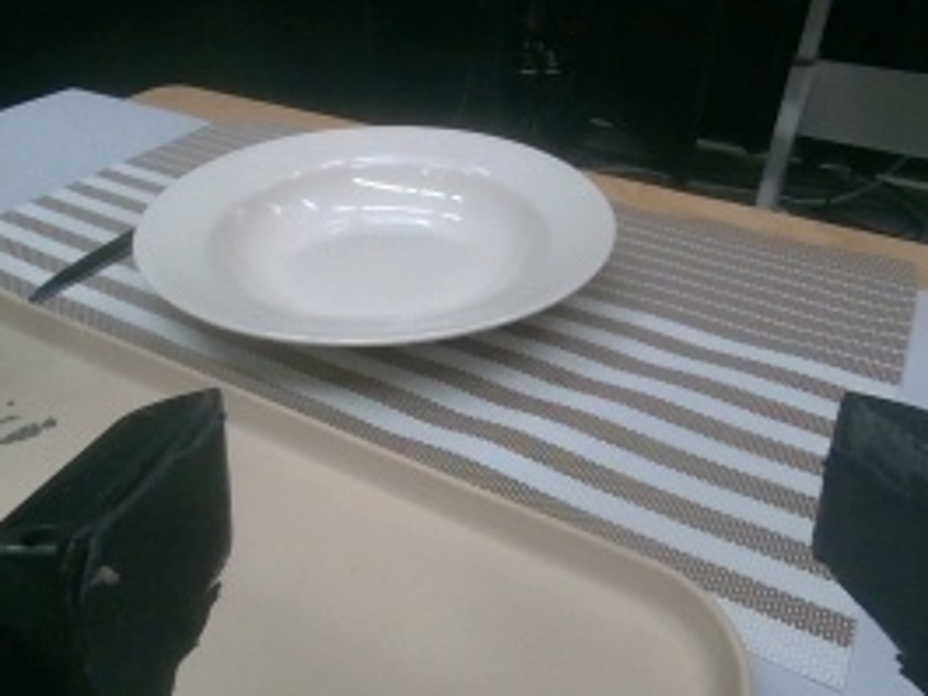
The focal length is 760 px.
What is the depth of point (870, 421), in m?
0.079
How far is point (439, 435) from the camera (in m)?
0.280
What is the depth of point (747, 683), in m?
0.188
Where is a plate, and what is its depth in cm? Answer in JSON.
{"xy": [372, 229], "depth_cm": 39.3}
